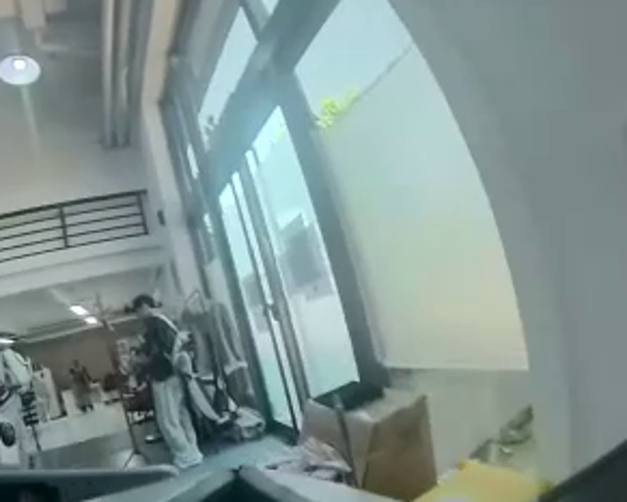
Input: How far into the scene is the point at (147, 65), counting from the camera? A rough figure will do.
Output: 348 cm
Input: How far into the scene is the point at (136, 266), counting from the camera? A rough figure will do.
Output: 413 cm
Input: How far into the scene is the point at (138, 162), counting from the camera? A rough figure will do.
Output: 474 cm
Input: How far into the scene is the point at (1, 291), counting from the camera? A rough figure will do.
Output: 304 cm
Input: How far into the scene is the point at (444, 298), counting from the camera? A rough figure will do.
Output: 126 cm
Input: How far into the scene is the point at (147, 50), counting from the camera? A rough figure will do.
Output: 327 cm
Input: depth from camera for the point at (289, 431)
A rough figure will do.
Output: 236 cm
